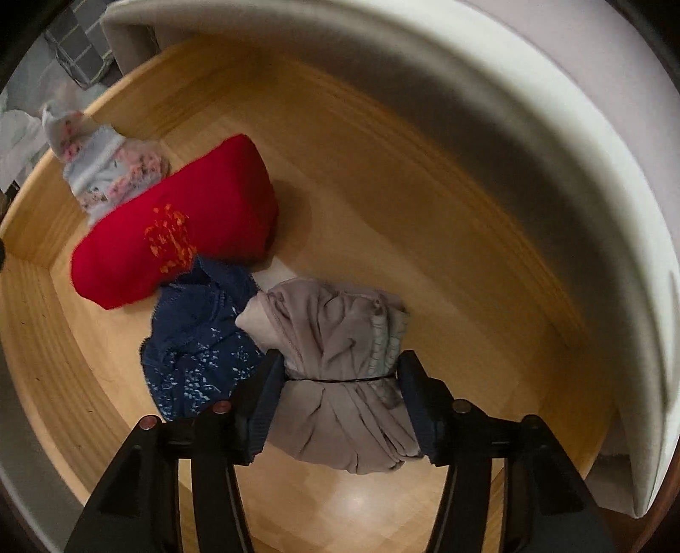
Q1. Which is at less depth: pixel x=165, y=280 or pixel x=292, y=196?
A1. Pixel x=165, y=280

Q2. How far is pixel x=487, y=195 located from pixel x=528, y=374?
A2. 12.6 cm

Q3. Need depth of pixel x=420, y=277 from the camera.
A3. 14.5 cm

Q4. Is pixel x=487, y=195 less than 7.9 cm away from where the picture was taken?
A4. No

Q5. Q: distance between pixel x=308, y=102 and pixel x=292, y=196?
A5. 9.4 cm

